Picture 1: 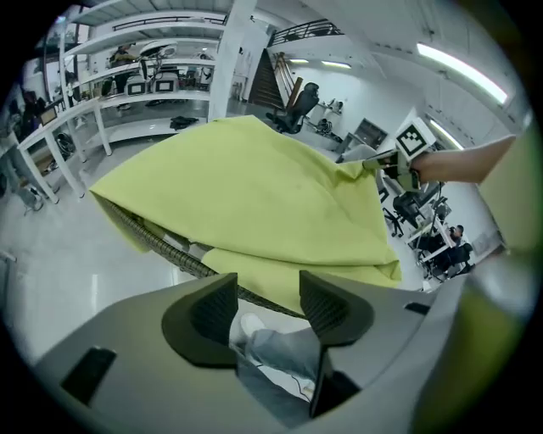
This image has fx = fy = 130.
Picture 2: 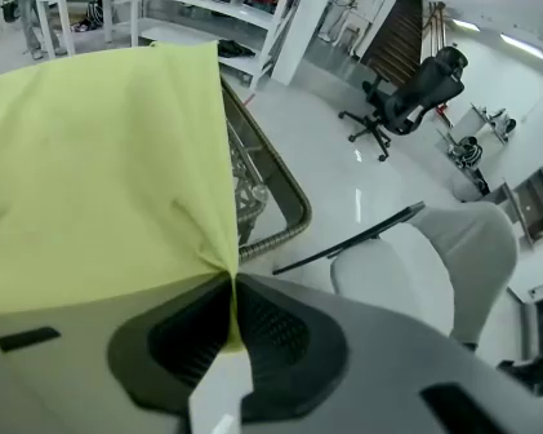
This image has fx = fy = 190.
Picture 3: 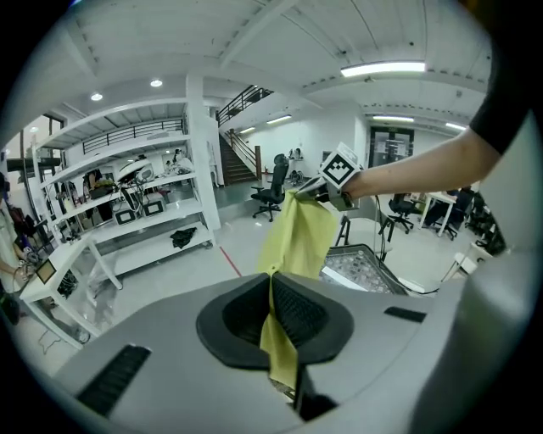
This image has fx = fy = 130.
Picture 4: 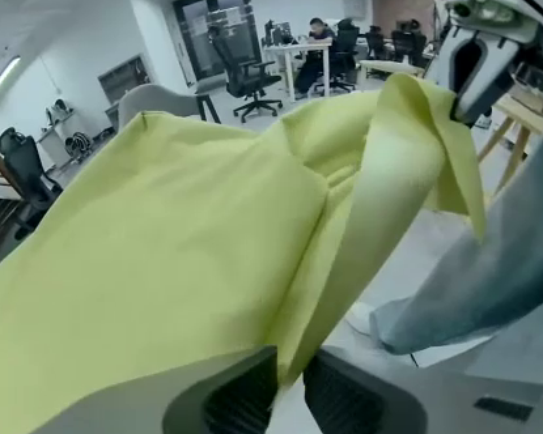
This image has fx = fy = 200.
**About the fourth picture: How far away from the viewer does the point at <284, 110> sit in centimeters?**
243.2

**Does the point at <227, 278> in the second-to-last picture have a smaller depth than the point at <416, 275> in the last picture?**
no

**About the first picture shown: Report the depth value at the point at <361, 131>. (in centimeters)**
269.8

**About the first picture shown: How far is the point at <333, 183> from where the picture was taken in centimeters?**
35.2

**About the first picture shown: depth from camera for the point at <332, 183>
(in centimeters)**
35.3

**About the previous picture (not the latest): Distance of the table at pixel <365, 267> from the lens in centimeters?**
50.4

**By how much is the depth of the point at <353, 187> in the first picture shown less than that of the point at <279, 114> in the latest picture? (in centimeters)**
203.5

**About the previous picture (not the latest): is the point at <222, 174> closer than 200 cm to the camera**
no

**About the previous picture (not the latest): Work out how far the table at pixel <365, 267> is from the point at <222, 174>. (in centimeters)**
404.8

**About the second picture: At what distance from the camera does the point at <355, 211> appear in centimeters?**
136.4

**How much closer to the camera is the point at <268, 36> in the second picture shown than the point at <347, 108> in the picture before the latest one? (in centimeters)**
148.9

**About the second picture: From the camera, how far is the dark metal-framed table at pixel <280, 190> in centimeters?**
32.3

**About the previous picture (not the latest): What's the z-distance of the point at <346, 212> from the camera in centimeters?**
107.7

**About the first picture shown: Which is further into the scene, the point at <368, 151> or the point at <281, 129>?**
point at <281, 129>

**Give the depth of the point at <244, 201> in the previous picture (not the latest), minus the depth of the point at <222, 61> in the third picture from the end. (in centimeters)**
117.4

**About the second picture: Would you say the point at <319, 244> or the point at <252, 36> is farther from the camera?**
point at <252, 36>

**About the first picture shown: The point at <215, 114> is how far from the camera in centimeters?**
159.9

